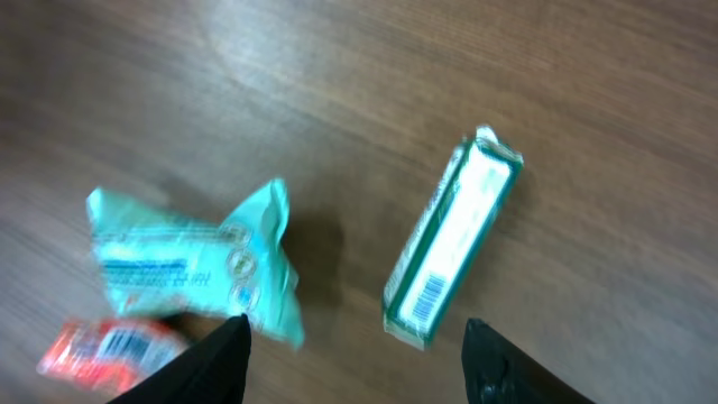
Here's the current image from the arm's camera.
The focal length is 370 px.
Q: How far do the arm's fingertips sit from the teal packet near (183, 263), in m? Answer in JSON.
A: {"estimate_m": 0.113}
